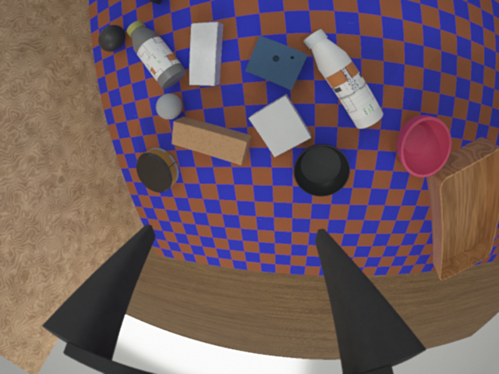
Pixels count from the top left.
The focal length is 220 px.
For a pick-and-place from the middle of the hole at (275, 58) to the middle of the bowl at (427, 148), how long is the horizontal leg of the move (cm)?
24.5

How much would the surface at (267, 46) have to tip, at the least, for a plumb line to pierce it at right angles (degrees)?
0

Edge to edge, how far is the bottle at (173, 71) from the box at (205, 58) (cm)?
0.9

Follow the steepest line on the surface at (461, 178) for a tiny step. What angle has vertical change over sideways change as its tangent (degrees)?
0

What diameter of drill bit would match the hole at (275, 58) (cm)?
0.9

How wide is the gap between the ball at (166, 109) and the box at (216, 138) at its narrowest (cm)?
0.5

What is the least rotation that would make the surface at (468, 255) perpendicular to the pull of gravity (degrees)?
90

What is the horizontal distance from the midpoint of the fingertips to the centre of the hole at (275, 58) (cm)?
9.2

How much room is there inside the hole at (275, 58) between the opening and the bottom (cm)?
0.7

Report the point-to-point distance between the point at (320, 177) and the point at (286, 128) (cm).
10.3

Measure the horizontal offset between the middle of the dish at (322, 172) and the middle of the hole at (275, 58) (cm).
17.4

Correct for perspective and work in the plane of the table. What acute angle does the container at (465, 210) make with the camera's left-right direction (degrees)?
57

